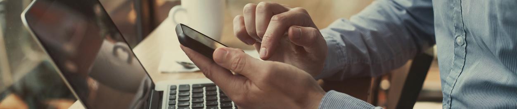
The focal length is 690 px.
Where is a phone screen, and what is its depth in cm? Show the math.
Position in the image: (201, 38)
Edges: (181, 28), (224, 46)
Apparent size = sqrt((224 - 181)**2 + (46 - 28)**2) = 47 px
True size ~ 6.5 cm
Distance = focal length * true size / apparent size = 690 * 6.5 / 47 = 95.4 cm
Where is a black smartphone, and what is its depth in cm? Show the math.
Position in the image: (197, 40)
Edges: (176, 30), (227, 46)
Apparent size = sqrt((227 - 176)**2 + (46 - 30)**2) = 53 px
True size ~ 7.3 cm
Distance = focal length * true size / apparent size = 690 * 7.3 / 53 = 95.0 cm
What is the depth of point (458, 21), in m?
1.207
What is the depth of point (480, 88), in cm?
112.2
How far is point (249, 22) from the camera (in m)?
1.182
